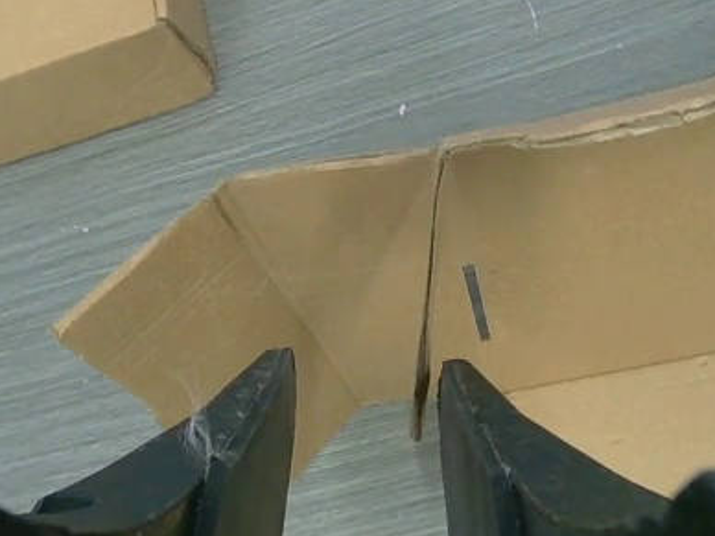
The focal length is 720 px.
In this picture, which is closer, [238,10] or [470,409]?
[470,409]

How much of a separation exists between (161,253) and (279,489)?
0.296 feet

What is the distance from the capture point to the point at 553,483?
3.18 inches

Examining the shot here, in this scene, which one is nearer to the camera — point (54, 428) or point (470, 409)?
point (470, 409)

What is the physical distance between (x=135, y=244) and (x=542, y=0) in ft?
0.818

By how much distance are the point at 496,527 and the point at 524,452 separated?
0.016 meters

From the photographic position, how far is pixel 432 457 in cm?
33.9

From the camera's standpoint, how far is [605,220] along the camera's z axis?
0.221 metres

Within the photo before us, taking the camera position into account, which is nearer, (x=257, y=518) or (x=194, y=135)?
(x=257, y=518)

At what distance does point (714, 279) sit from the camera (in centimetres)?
25.7

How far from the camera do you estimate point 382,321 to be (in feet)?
0.884

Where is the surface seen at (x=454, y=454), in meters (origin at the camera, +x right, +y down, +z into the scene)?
(0.016, 0.030, 0.118)

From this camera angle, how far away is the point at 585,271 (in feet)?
0.809

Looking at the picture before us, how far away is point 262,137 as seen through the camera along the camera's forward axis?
0.389m

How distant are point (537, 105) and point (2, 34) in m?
0.268

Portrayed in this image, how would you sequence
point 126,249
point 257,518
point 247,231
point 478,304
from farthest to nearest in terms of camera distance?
1. point 126,249
2. point 478,304
3. point 247,231
4. point 257,518

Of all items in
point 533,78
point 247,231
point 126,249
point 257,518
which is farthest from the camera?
point 126,249

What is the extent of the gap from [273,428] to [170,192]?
0.295 m

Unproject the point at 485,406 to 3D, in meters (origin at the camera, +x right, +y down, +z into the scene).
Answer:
(0.020, 0.021, 0.110)

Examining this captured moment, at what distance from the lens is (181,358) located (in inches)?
8.44

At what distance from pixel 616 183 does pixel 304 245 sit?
0.094 m

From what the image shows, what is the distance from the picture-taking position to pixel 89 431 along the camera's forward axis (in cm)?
37.8

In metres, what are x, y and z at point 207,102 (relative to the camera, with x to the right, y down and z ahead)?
(-0.082, -0.091, 0.399)
